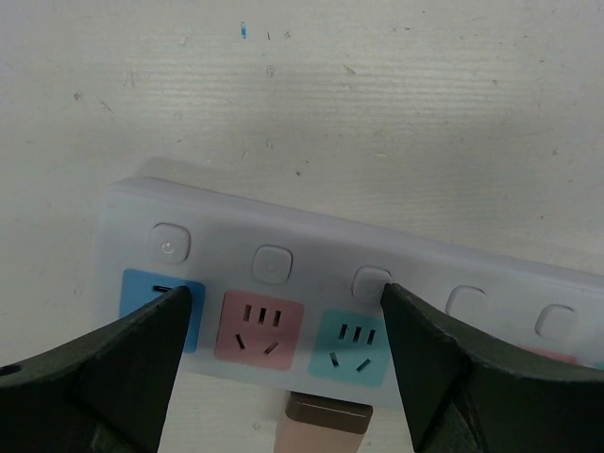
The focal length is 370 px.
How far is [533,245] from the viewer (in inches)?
6.98

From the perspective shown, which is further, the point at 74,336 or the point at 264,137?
the point at 74,336

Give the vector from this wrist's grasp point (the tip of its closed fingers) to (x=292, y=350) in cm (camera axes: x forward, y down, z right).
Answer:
(0.5, 2.6, 0.2)

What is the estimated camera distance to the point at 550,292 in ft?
0.498

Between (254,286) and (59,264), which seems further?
(59,264)

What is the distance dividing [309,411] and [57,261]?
0.140 meters

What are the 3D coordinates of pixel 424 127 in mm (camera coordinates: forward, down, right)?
(162, -45, 51)

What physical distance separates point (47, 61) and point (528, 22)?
0.665 ft

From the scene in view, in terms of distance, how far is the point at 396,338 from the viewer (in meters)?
0.128

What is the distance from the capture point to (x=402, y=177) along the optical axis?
0.551 ft

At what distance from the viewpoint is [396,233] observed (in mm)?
169

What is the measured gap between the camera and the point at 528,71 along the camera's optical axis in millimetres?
157

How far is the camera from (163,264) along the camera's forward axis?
142 mm

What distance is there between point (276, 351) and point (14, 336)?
5.57 inches

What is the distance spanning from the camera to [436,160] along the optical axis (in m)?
0.166

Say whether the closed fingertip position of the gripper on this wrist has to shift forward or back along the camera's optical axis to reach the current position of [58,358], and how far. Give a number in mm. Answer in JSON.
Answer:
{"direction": "back", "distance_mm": 68}

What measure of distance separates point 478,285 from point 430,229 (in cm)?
3.5

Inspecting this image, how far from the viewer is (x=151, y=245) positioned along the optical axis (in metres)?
0.140

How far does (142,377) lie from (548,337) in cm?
15.9

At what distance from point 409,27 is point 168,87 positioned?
0.105 metres

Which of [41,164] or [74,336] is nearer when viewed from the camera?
[41,164]

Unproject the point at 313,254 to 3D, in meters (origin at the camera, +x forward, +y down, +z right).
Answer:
(0.142, 0.010, 0.002)

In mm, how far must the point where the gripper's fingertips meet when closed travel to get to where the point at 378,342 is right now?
44

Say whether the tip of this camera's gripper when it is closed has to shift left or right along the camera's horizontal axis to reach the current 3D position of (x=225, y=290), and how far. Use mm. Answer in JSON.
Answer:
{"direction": "left", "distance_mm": 25}

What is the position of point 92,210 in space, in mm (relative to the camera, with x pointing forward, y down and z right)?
(170, -9, -101)
